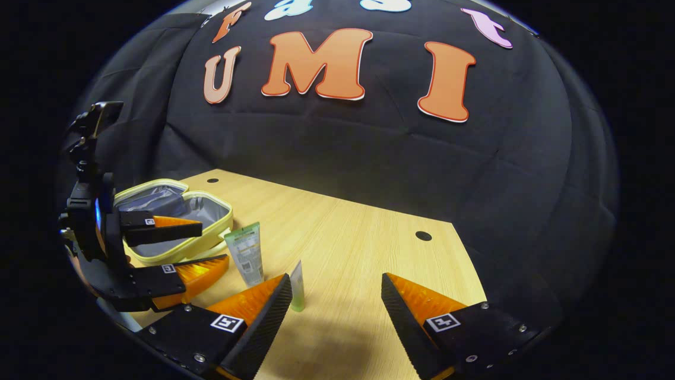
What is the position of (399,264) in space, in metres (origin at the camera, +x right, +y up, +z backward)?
(0.148, -0.199, -0.402)

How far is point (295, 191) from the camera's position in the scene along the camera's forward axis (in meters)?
0.720

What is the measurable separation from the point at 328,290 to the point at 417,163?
47.9 cm

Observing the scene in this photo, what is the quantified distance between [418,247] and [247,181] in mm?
701

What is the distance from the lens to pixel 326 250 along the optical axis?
1.403 feet

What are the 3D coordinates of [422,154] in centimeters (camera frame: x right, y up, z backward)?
(26.5, 12.7, -54.0)

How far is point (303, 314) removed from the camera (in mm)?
250

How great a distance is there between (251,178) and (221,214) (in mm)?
381

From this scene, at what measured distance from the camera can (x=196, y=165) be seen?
33.06 inches

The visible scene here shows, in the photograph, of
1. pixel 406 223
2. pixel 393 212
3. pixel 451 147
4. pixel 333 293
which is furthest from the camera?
pixel 393 212

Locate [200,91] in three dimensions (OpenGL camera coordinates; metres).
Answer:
(-0.670, 0.555, -0.631)

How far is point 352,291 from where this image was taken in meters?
0.315

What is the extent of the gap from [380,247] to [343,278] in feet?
0.504

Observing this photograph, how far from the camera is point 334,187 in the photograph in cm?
68.9

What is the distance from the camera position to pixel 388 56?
42.1 centimetres

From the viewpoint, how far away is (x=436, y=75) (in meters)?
0.409

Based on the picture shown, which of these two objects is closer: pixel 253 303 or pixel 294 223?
pixel 253 303

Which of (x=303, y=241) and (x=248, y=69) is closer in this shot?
(x=303, y=241)

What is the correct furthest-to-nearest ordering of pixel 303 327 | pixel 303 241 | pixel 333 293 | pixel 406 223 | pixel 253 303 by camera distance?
pixel 406 223
pixel 303 241
pixel 333 293
pixel 303 327
pixel 253 303

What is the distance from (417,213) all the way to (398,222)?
0.104 metres

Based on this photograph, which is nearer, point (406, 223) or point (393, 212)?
point (406, 223)

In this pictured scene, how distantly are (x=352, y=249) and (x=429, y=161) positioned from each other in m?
0.381

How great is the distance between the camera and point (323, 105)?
0.551 metres
